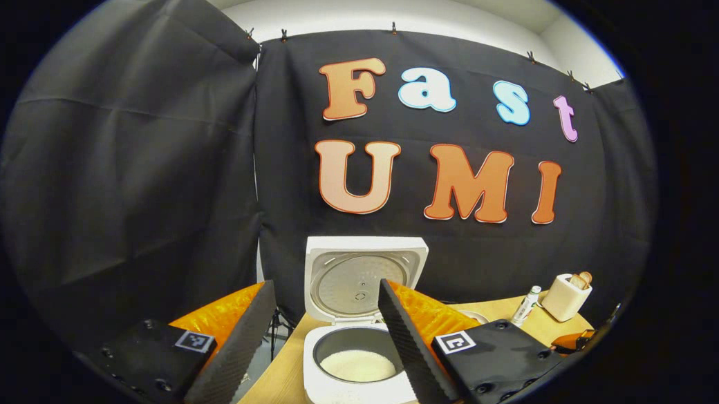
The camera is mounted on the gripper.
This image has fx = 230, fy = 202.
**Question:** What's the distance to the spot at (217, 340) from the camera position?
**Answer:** 6.5 cm

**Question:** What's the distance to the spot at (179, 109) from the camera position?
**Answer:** 41.8 cm

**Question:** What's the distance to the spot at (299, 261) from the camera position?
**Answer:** 98.8 cm

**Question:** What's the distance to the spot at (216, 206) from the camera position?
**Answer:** 64.8 cm

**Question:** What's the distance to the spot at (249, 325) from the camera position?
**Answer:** 9.2 cm

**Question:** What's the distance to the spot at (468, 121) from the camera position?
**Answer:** 71.8 cm

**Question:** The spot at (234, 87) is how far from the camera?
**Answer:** 66.7 cm

